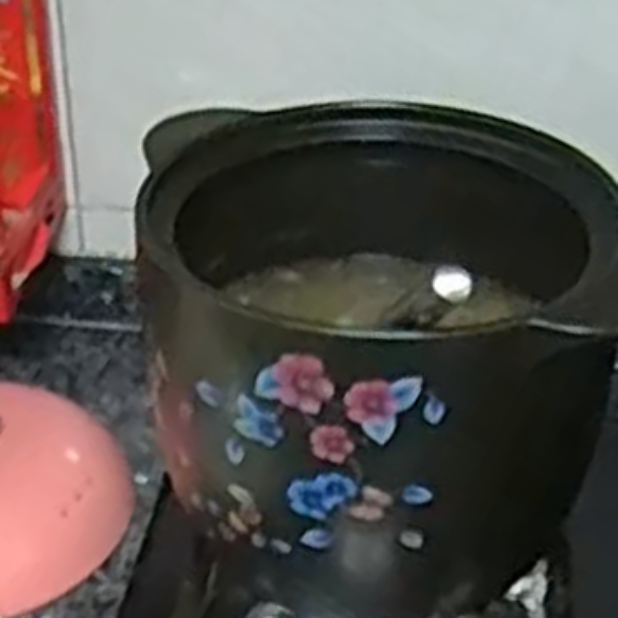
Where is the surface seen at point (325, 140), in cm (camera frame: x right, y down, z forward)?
(0.9, -9.8, 74.9)

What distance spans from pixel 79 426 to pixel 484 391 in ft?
1.341

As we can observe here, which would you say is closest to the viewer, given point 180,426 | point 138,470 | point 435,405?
point 435,405

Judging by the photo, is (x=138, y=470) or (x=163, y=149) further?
(x=138, y=470)

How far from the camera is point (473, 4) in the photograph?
986 millimetres

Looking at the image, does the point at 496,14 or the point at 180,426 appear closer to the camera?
the point at 180,426

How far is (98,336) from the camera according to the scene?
1.119 m

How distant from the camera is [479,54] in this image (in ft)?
3.285

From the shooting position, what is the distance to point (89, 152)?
1.075 metres

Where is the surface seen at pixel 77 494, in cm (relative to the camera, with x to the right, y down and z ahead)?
(-16.0, 12.9, 87.5)

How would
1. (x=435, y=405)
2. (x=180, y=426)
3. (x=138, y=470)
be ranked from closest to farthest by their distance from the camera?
(x=435, y=405)
(x=180, y=426)
(x=138, y=470)

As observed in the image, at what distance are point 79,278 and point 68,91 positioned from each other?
17.0 centimetres

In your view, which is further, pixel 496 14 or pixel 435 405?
pixel 496 14

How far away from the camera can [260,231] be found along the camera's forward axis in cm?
81.8

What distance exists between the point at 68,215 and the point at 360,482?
532 millimetres

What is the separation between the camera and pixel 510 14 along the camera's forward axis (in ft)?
3.208

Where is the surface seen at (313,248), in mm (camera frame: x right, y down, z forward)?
(2, -40, 856)

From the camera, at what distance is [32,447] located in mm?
887

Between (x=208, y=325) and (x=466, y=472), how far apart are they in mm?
151

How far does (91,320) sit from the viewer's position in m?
1.124

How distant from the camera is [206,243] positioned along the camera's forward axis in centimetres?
80.0

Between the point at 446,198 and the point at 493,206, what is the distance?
0.033 m

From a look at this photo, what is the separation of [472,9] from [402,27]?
5.6 cm
